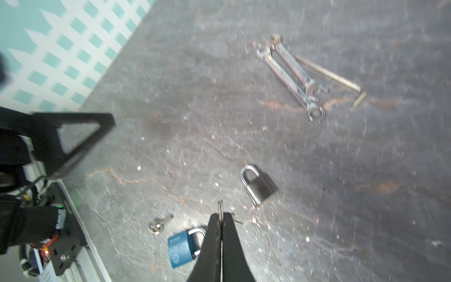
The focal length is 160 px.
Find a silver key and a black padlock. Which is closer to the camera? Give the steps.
Silver key: at (155, 225), depth ≈ 25.8 cm
Black padlock: at (259, 189), depth ≈ 21.3 cm
Depths: 21.3 < 25.8
Closer: black padlock
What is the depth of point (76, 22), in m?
0.460
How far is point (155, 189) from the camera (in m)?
0.288
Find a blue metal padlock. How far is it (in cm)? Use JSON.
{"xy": [184, 253], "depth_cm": 22.0}
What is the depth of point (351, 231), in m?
0.177
